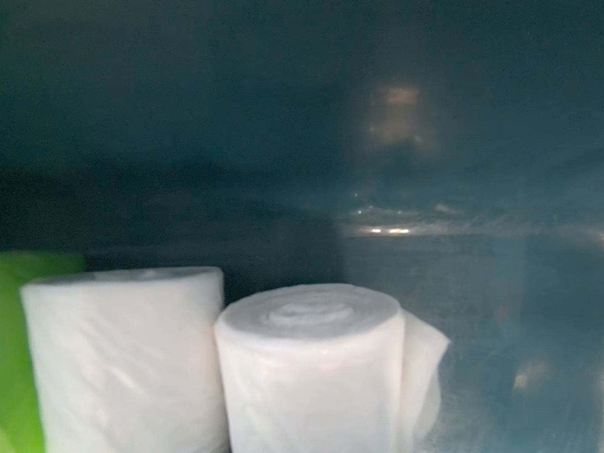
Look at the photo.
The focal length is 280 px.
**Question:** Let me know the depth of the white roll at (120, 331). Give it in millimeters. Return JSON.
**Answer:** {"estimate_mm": 62}

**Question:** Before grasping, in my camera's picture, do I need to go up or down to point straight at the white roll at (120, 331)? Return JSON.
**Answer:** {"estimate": "up"}

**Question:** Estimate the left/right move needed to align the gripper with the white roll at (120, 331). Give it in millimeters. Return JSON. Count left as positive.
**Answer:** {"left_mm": 44}

